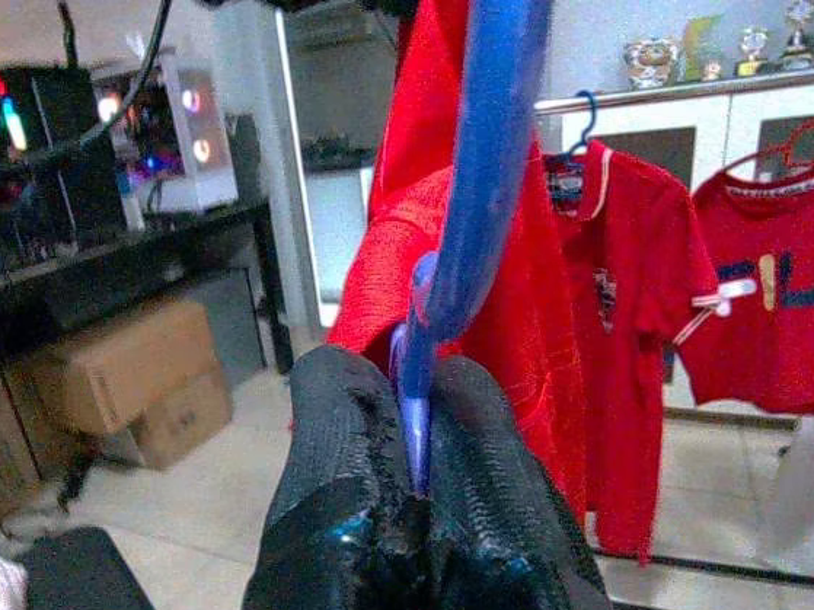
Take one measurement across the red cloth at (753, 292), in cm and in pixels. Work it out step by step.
Physical size ≈ 32.0 cm
Edges: (753, 184), (753, 402)
Size in the image = 402 - 184 = 218 px
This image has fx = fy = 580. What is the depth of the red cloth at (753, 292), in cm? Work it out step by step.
Depth = focal length · physical size / size in the image = 580 · 32.0 / 218 = 85.1 cm
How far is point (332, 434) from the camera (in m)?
0.070
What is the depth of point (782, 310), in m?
0.808
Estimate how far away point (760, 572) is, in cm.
103.0
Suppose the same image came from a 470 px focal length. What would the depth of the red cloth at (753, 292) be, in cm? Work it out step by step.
Depth = focal length · physical size / size in the image = 470 · 32.0 / 218 = 69.0 cm
